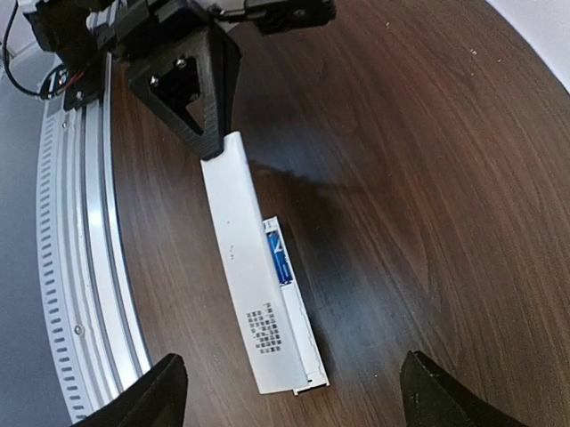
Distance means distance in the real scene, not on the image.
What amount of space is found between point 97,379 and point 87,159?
256mm

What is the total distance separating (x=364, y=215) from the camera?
0.28 meters

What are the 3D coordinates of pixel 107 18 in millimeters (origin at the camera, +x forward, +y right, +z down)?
(414, -342, -364)

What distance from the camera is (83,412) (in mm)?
218

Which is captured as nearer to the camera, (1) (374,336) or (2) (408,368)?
(2) (408,368)

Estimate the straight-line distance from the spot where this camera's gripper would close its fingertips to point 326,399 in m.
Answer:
0.18

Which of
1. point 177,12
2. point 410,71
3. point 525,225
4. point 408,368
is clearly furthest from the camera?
point 410,71

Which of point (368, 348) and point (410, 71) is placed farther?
point (410, 71)

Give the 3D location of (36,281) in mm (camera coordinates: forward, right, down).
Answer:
(264, -299, 83)

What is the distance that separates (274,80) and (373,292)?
0.854 ft

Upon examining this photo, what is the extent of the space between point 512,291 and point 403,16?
0.42 metres

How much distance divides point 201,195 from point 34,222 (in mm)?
238

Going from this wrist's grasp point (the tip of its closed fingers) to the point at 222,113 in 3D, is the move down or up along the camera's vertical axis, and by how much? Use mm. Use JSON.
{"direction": "up", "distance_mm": 113}

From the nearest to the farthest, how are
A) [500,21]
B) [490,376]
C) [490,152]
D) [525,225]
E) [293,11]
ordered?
[293,11]
[490,376]
[525,225]
[490,152]
[500,21]

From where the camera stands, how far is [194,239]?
27.9cm

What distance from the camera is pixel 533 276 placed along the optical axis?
253 millimetres

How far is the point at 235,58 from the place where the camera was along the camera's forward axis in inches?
7.39

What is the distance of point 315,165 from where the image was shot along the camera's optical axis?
0.30 metres

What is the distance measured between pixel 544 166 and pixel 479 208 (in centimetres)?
14.3

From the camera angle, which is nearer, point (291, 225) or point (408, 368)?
point (408, 368)

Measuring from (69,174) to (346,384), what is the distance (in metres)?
0.39

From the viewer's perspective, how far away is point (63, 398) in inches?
8.70

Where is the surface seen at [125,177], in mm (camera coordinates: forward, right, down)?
(304, -185, -39)

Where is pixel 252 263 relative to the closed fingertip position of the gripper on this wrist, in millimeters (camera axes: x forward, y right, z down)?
(66, -21, -27)

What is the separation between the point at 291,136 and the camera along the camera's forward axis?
0.31 meters

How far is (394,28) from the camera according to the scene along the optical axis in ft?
1.21

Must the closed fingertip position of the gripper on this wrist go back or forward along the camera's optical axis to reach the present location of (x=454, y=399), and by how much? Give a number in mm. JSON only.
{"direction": "back", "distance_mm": 34}
